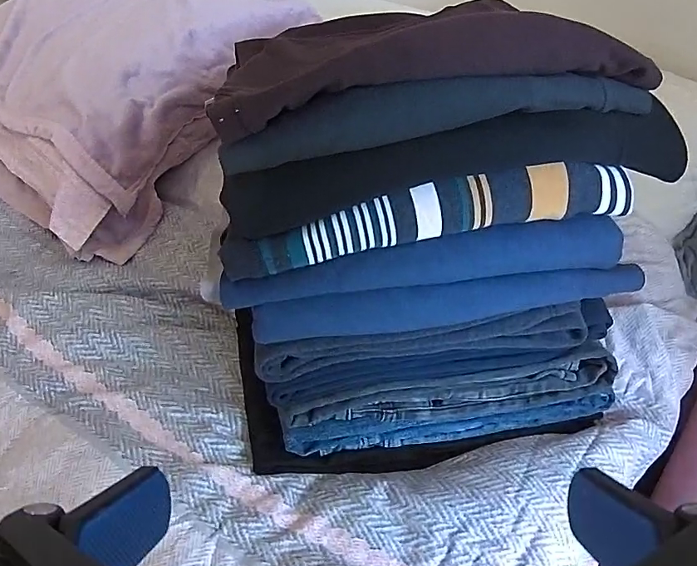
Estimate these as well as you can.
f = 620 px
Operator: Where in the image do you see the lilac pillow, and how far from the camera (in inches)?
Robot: (100, 84), 31 in
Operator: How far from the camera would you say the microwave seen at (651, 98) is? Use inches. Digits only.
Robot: not in view
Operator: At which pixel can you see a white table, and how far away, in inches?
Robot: not visible
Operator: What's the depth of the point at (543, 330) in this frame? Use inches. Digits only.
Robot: 19
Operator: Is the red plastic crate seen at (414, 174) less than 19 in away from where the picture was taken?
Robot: not visible
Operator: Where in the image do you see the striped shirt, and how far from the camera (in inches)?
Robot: (465, 209), 16 in
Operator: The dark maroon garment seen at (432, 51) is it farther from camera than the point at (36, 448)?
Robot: nope
